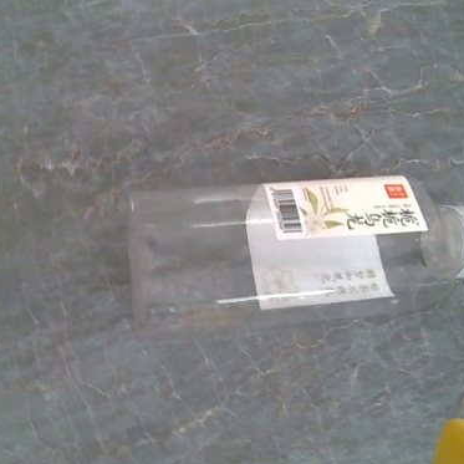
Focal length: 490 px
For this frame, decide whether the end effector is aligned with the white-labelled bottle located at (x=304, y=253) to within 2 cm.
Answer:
No
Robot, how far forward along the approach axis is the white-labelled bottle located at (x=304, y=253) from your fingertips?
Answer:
Looks like 14.9 cm.
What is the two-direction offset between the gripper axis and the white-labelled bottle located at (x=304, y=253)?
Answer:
You'd move 5.5 cm to the right and 3.0 cm down.
